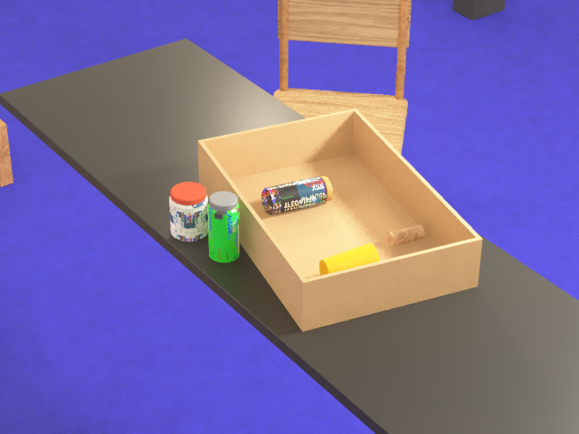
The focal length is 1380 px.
Work out how far the cylinder at [405, 235] is from the jar at [223, 227].
Answer: ~0.40 m.
Work out how far pixel [329, 227] is from pixel [422, 315].
Answer: ~0.36 m.
Work out how far pixel [337, 220] is from pixel [330, 200].
Answer: ~0.07 m.
Work out how far pixel [434, 240] is from pixel [387, 209].
Answer: ~0.17 m.
Is the jar at [223, 227] less than 1 m away from where the picture was taken? Reply YES or NO.
Answer: NO.
What's the range from the camera to pixel [387, 209]?
Answer: ~3.13 m.
From this vantage point, how far off is pixel [330, 200]?
Answer: ~3.14 m.
What depth does the camera see the cylinder at [405, 235] at?
Answer: ~3.00 m.
